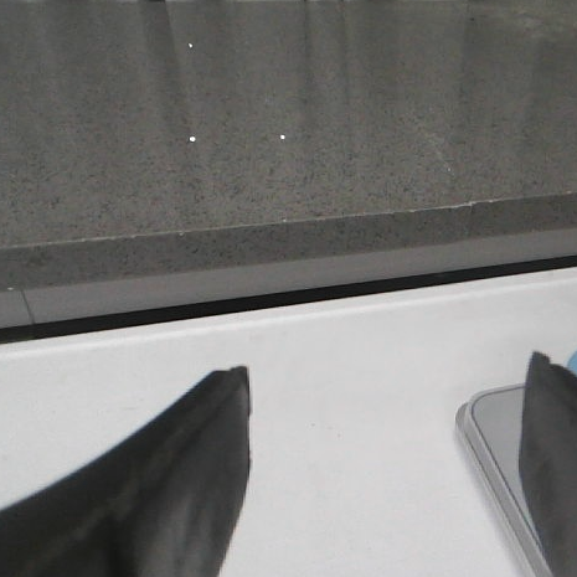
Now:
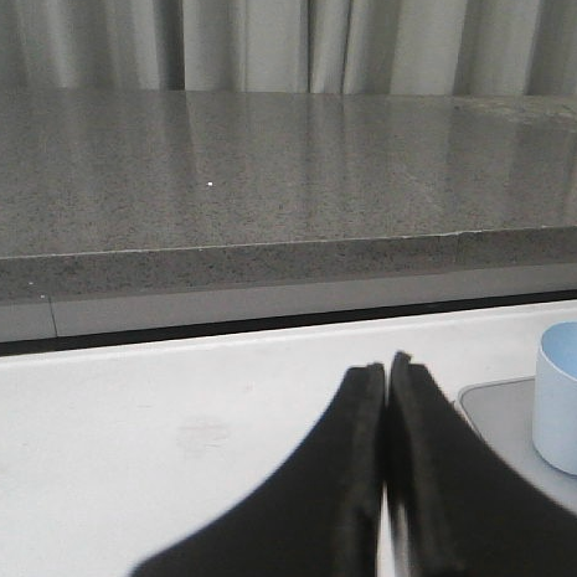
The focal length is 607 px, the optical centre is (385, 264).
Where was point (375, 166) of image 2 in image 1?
[379, 109]
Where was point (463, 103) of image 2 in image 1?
[480, 12]
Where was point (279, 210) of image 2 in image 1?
[271, 175]
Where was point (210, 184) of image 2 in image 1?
[192, 139]
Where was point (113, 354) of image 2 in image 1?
[95, 343]
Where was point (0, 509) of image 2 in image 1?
out of view
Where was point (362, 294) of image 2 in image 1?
[365, 269]
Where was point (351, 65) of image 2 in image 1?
out of view
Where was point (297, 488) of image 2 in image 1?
on the gripper
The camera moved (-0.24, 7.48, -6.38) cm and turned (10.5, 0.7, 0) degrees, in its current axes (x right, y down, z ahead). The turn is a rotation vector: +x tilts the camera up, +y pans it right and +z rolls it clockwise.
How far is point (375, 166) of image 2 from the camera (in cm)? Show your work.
Match in image 1: (379, 109)
Lens distortion: small
Corrected for the turn = (379, 109) rotated by (-10.5, -0.7, 0) degrees = (372, 223)
Parallax in y = 223 - 166 = 57 px
Pixels from centre = 223 - 264 = -41 px
Depth = (focal length * move down - pixels from centre * move ahead) / parallax = (607 * 7.48 - (-41) * (-6.38)) / 57 = (4540.36 - 261.58) / 57 = 4278.78 / 57 = 75.1 cm
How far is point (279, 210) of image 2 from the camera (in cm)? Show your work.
Match in image 1: (271, 175)
Lens distortion: small
Corrected for the turn = (271, 175) rotated by (-10.5, -0.7, 0) degrees = (264, 287)
Parallax in y = 287 - 210 = 77 px
Pixels from centre = 287 - 264 = 23 px
Depth = (focal length * move down - pixels from centre * move ahead) / parallax = (607 * 7.48 - 23 * (-6.38)) / 77 = (4540.36 - (-146.74)) / 77 = 4687.1 / 77 = 60.9 cm
